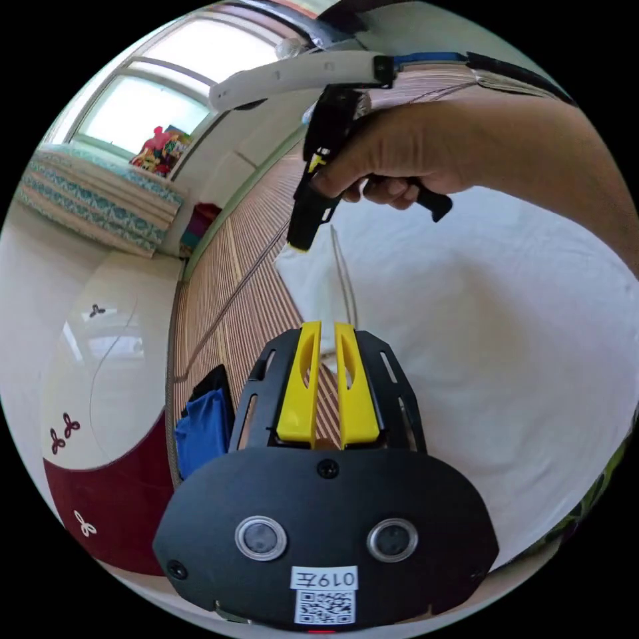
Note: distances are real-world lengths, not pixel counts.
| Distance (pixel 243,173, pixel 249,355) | 187 cm |
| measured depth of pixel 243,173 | 138 cm |
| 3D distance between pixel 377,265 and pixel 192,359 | 101 cm |
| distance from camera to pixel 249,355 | 52 cm |
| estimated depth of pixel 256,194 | 101 cm |
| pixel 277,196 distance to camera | 76 cm |
